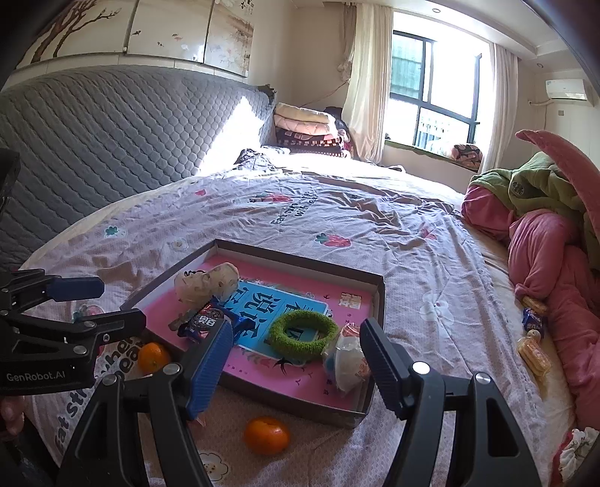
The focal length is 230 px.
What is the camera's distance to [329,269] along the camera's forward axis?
14.21 inches

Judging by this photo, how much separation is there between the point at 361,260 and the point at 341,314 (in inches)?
6.75

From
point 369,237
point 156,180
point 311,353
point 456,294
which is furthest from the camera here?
point 156,180

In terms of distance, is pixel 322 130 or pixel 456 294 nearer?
pixel 456 294

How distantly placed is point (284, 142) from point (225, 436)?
6.653 feet

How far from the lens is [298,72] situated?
2104 millimetres

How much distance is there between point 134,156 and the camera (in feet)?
2.099

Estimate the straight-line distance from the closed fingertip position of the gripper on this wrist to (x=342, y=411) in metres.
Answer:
0.093

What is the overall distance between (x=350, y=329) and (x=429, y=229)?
1.650 ft

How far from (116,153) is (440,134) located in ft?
12.237

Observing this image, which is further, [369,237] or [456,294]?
[369,237]

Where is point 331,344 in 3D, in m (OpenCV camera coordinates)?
(0.032, 0.078, 0.208)

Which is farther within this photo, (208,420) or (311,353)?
(311,353)

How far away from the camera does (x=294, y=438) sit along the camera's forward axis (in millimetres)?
160

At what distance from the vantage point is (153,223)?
485 mm

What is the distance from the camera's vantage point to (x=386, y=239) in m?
0.518

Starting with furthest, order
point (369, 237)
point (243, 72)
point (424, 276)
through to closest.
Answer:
point (243, 72) → point (369, 237) → point (424, 276)

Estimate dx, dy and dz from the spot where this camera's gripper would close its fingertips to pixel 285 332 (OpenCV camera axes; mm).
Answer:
(-15, 48, 138)

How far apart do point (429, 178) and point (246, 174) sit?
95.84 inches

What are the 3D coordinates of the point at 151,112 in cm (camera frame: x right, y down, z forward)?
(-59.5, -61.0, 64.3)

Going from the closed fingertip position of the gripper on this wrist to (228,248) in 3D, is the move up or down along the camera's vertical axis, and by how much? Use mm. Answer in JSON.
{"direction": "up", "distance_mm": 61}

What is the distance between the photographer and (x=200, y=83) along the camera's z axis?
84.8 cm

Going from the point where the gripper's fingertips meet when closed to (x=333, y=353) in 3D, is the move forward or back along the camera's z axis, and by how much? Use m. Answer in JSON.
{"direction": "forward", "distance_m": 0.062}

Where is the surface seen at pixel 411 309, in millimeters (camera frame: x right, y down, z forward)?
(173, 71, 316)

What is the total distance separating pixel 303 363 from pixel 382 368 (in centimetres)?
16.3

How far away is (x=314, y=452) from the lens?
0.486 feet

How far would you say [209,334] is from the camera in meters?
0.099
